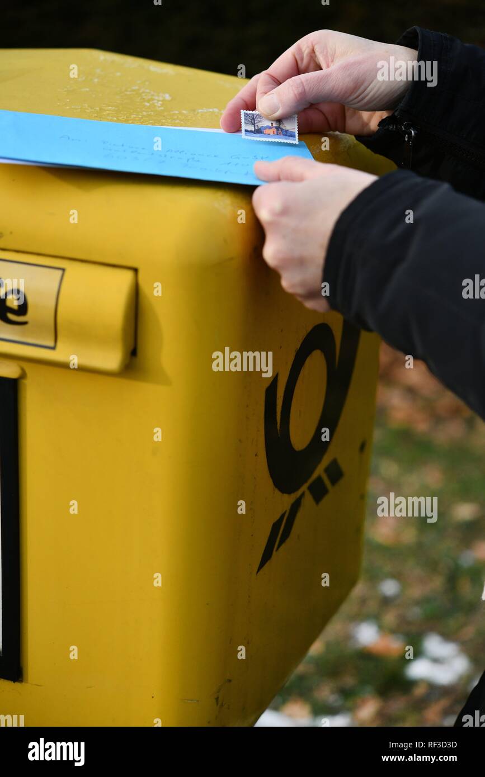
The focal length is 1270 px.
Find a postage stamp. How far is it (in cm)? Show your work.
Position in the image: (268, 127)
Opposite edges: (241, 123), (297, 133)
Size in the image = sqrt((297 - 241)^2 + (133 - 123)^2) = 57 px
Physical size: about 3.5 cm
Distance = focal length * physical size / size in the image = 1270 * 3.5 / 57 = 78.0 cm
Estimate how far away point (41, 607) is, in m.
0.78
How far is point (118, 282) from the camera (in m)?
0.69
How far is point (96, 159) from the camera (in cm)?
69.7
